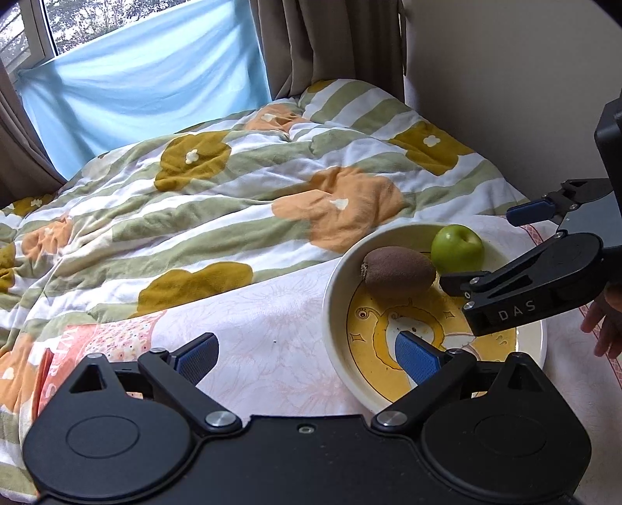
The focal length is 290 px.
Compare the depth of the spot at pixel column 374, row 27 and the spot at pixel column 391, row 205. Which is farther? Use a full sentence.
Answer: Between the spot at pixel column 374, row 27 and the spot at pixel column 391, row 205, the greater distance from the camera belongs to the spot at pixel column 374, row 27.
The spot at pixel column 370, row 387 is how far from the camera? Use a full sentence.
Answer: The depth at the spot at pixel column 370, row 387 is 20.4 centimetres.
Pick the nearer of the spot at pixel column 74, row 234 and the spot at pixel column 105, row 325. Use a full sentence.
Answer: Of the spot at pixel column 105, row 325 and the spot at pixel column 74, row 234, the one nearer the lens is the spot at pixel column 105, row 325.
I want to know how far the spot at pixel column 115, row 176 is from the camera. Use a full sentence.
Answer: Relative to the camera, the spot at pixel column 115, row 176 sits at a depth of 83.0 centimetres.
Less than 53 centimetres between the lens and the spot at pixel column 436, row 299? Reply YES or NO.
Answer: YES
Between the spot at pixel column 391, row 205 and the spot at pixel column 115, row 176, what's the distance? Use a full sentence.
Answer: The spot at pixel column 115, row 176 lies at a distance from the spot at pixel column 391, row 205 of about 91.4 centimetres.
